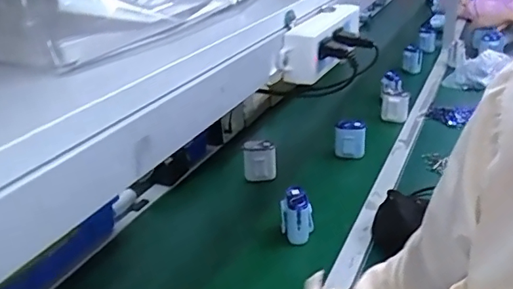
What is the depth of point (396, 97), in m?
1.363
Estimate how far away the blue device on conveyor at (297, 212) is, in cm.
90.1
